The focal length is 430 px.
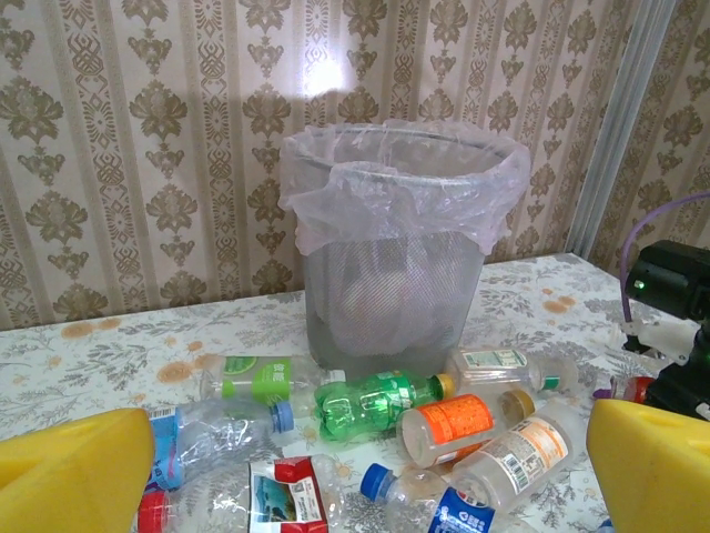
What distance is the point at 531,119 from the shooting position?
0.807m

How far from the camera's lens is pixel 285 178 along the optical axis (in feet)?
1.540

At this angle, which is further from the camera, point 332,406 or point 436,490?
point 332,406

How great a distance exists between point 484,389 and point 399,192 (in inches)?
10.32

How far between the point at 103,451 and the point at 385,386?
1.327 feet

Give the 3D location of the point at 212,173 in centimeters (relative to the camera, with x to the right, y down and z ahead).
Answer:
(-21.0, -13.4, 61.9)

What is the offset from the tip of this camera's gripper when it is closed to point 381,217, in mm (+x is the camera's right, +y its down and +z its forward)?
(19, -81, 314)

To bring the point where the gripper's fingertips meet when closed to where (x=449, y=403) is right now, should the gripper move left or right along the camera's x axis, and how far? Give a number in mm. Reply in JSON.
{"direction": "right", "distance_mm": 93}

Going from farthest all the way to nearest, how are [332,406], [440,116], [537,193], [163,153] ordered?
[537,193] → [440,116] → [163,153] → [332,406]

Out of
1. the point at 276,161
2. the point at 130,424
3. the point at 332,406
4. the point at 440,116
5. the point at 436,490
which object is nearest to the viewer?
the point at 130,424

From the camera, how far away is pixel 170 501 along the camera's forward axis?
1.215 ft

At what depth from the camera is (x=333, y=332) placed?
1.755 ft

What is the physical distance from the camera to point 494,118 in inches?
30.38

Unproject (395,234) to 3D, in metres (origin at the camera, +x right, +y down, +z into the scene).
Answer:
(0.036, -0.031, 0.420)

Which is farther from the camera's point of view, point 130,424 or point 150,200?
point 150,200

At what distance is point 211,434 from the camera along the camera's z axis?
16.56 inches

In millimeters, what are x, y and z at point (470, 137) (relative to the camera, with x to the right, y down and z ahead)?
(151, -175, 582)

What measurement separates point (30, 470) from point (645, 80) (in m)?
1.038

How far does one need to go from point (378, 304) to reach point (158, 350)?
1.049 ft

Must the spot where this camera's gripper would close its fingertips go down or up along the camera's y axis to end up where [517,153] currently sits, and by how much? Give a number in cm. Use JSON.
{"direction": "up", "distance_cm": 15.6}

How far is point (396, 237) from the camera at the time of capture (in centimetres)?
42.1

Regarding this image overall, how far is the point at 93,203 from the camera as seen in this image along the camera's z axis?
57.4 cm

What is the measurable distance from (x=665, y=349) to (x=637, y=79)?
0.600m

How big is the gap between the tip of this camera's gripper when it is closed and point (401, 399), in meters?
0.384

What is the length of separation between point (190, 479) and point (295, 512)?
0.347 feet

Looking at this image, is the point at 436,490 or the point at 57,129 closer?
the point at 436,490

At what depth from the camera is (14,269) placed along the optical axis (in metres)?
0.570
